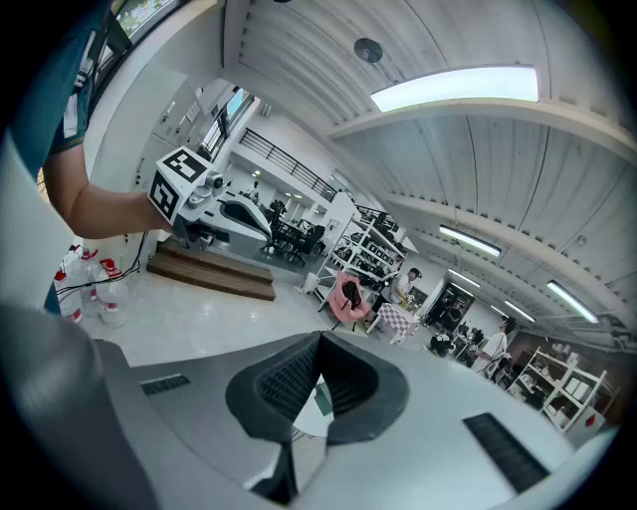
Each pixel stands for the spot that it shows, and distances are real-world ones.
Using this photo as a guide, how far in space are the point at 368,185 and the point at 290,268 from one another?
2.929 m

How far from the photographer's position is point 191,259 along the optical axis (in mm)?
1944

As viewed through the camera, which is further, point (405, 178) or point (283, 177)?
point (283, 177)

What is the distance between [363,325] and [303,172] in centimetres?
867.0

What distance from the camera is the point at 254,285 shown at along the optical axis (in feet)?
8.349

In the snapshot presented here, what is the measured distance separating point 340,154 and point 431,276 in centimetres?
731.0

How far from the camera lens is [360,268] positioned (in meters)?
3.980

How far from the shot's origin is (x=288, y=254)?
187.59 inches

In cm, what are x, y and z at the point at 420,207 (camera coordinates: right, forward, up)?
(244.6, 312.3, 118.9)

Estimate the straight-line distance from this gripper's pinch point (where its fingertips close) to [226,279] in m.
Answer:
2.593

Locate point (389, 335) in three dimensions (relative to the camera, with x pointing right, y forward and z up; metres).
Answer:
(2.108, 3.941, -2.302)

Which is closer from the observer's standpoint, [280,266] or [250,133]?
[280,266]

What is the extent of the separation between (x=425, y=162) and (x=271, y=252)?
3.974 m

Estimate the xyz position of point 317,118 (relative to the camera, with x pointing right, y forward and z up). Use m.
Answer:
(-0.024, 2.215, 2.580)

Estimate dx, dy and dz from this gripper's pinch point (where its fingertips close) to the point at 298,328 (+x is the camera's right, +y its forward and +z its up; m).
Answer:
(-0.328, 2.260, -1.126)

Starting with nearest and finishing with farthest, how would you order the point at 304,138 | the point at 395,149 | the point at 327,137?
the point at 395,149, the point at 327,137, the point at 304,138

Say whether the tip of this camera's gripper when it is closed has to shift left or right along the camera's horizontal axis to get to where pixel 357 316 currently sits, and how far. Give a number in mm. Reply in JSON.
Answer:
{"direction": "right", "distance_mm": 800}

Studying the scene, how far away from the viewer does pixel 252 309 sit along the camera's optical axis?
2173 mm

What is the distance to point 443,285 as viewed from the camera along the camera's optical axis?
6719 millimetres

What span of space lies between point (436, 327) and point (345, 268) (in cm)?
749.4

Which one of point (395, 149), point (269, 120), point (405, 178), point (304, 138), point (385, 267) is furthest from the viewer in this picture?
point (304, 138)

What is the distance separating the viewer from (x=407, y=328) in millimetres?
2730

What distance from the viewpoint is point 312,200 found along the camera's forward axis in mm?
9390

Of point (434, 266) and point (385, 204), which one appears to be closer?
point (385, 204)

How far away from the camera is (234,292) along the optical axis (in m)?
2.181

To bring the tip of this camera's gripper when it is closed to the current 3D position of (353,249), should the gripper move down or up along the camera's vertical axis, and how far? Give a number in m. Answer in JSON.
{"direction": "up", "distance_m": 0.233}

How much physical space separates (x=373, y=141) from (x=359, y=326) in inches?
161.09
